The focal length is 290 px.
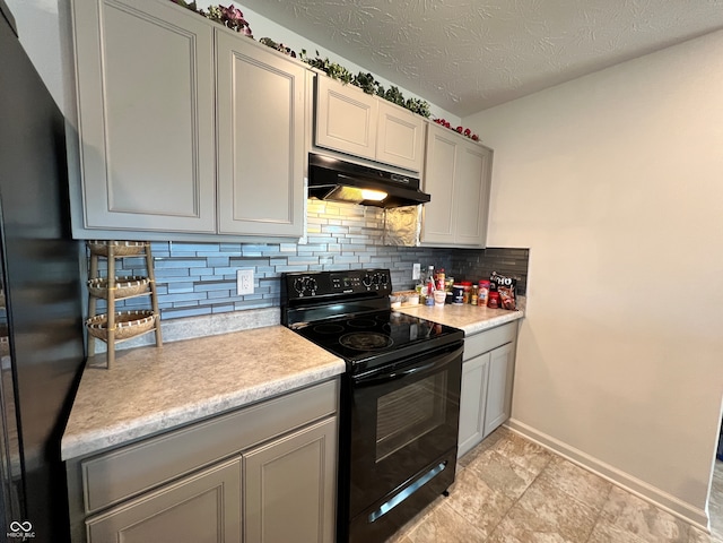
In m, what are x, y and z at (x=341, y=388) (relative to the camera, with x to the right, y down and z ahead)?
(-0.08, 0.48, 1.19)

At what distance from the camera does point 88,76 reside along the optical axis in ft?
2.87

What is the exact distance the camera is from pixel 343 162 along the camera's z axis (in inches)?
57.7

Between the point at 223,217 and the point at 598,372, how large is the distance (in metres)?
2.34

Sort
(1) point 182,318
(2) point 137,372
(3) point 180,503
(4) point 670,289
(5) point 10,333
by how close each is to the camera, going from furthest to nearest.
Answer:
1. (4) point 670,289
2. (1) point 182,318
3. (2) point 137,372
4. (3) point 180,503
5. (5) point 10,333

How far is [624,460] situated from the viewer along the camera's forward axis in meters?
1.76

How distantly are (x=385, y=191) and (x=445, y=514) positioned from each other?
175 cm

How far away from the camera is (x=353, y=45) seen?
1642 mm

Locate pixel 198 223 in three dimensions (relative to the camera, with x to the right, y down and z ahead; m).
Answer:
(-0.62, -0.18, 1.10)

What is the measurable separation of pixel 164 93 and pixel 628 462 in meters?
2.99

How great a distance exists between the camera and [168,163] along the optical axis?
1028 mm

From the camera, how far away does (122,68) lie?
92cm

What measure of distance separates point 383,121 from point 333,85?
13.7 inches

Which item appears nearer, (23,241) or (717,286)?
(23,241)

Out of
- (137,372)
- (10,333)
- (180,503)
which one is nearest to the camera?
(10,333)

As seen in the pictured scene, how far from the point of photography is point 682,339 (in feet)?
5.08

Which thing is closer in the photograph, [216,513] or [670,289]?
[216,513]

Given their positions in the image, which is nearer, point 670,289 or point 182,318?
point 182,318

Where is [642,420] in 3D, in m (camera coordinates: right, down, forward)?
(1.64, 0.87, 1.68)

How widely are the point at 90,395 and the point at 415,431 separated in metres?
1.30

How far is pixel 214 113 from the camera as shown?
1090 mm

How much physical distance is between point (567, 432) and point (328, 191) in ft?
7.40

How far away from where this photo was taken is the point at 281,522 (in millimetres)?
1066
